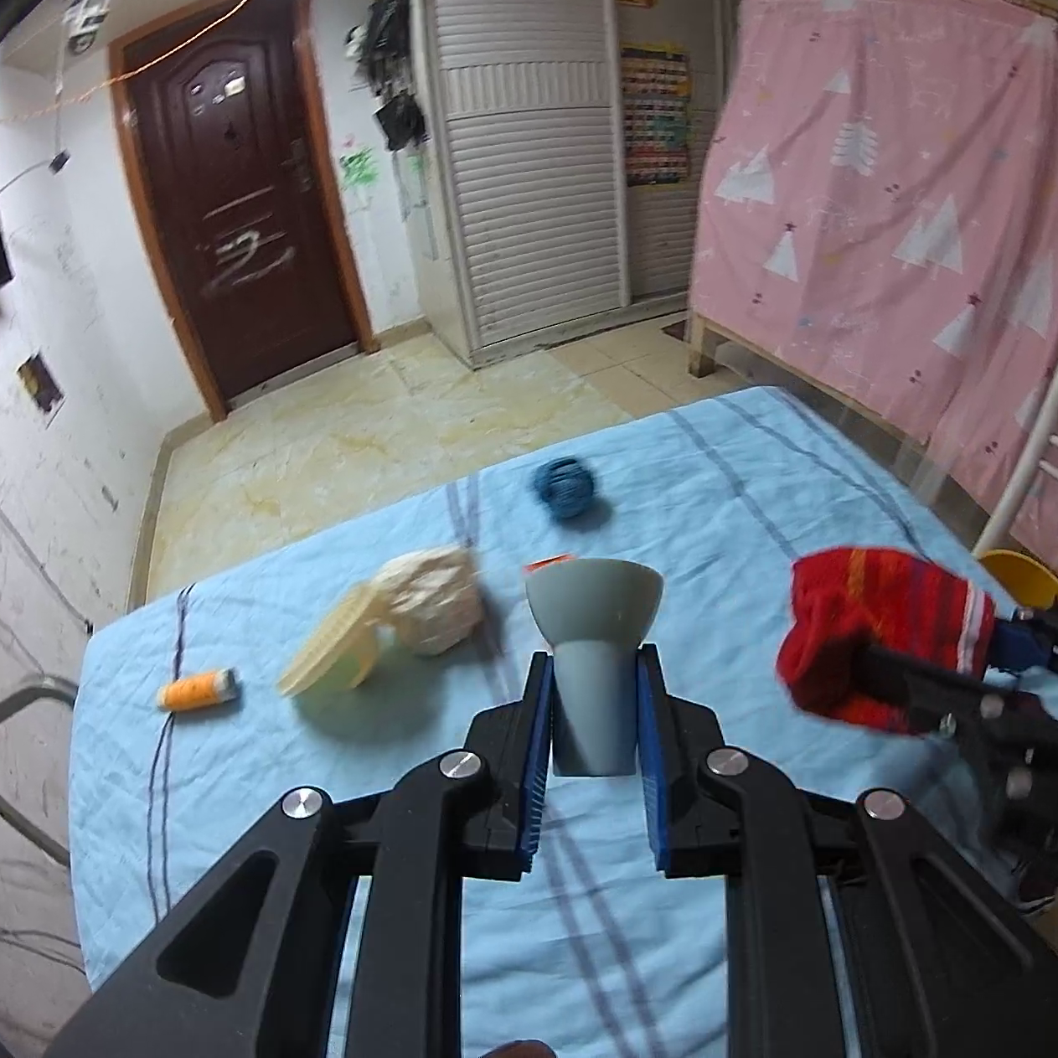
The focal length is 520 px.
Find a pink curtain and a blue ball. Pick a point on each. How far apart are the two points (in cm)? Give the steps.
Pink curtain: at (964, 179), depth: about 75.9 cm
Blue ball: at (566, 487), depth: about 28.3 cm
Gap in the image plane: about 124.0 cm
Depth gap = 75.9 - 28.3 = 47.6 cm
Total distance = sqrt(gap in the image plane^2 + depth gap^2) = sqrt(124.0^2 + 47.6^2) = 132.8 cm
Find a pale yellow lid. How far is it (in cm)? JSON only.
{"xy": [328, 648], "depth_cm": 19.4}
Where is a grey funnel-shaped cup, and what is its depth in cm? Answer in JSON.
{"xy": [595, 632], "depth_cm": 11.3}
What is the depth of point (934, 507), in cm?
116.2
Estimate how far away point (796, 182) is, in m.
1.119
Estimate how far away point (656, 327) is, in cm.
215.9
